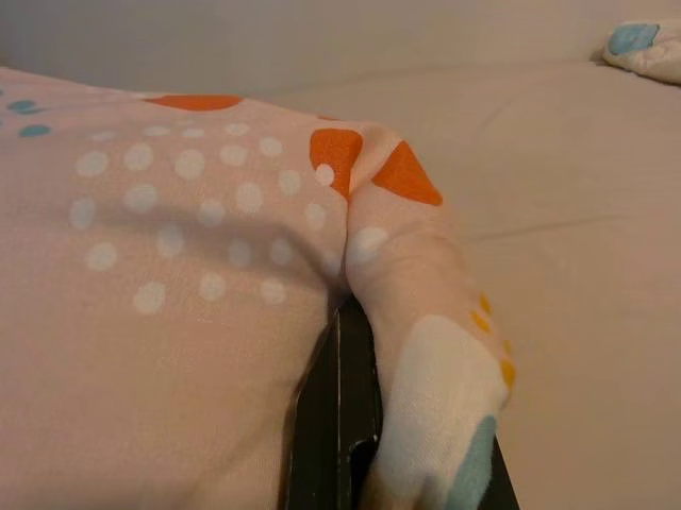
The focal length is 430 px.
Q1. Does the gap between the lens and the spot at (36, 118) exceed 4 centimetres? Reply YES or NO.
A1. YES

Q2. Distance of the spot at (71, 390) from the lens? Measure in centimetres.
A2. 6.8 centimetres

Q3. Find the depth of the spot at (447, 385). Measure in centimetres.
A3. 6.4 centimetres

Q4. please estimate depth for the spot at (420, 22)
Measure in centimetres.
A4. 84.2 centimetres

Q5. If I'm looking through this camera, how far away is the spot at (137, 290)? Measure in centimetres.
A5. 7.7 centimetres

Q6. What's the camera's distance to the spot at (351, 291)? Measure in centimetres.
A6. 10.0 centimetres

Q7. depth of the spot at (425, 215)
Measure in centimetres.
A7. 10.3 centimetres

